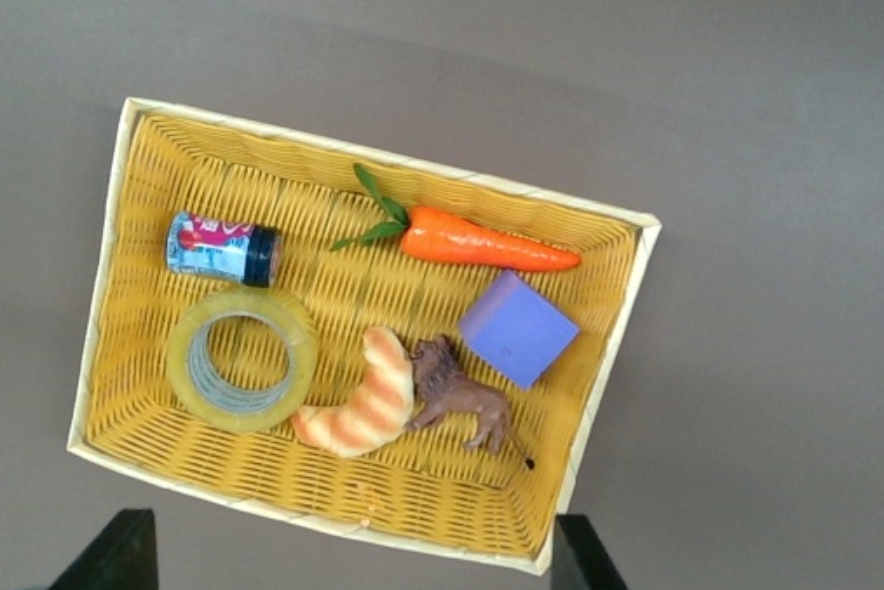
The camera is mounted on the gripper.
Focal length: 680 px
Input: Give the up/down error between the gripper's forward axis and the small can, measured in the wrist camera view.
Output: 4.2 centimeters up
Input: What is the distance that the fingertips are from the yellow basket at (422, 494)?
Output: around 40.9 centimeters
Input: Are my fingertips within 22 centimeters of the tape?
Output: no
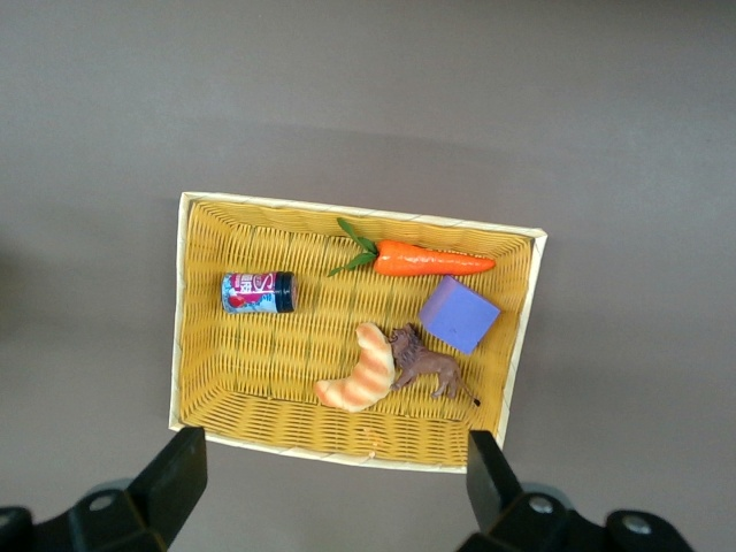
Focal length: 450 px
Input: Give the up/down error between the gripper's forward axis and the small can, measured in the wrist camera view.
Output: 0.5 centimeters up
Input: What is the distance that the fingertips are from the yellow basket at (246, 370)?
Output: around 42.6 centimeters
